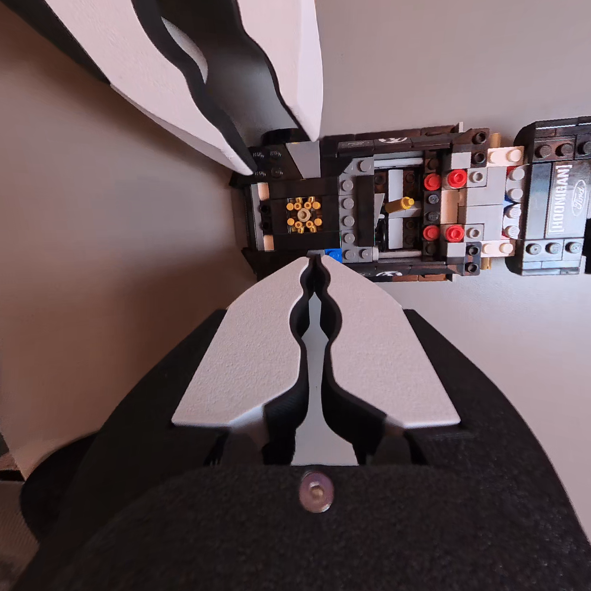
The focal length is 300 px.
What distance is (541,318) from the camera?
0.159 meters

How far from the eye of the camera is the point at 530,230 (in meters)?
0.122

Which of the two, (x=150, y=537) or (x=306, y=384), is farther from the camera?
(x=306, y=384)

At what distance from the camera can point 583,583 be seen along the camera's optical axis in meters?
0.042

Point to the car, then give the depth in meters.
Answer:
[423, 203], 0.137 meters

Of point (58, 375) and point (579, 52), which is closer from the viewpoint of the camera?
point (579, 52)

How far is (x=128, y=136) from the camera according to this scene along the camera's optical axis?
0.168 metres

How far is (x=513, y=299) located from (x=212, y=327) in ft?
0.528

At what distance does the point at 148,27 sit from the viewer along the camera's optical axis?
9.4cm

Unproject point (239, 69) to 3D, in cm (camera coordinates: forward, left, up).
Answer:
(15.1, 2.8, 11.6)

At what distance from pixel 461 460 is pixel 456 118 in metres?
0.154

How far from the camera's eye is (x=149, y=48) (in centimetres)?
9.5

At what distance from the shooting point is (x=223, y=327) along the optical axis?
0.091 meters

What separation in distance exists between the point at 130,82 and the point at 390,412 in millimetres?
129

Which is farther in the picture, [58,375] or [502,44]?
[58,375]

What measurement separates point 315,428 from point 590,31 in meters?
0.252

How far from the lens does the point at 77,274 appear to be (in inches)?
7.72

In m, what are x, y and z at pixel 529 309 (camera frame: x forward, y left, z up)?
(0.159, -0.131, -0.008)
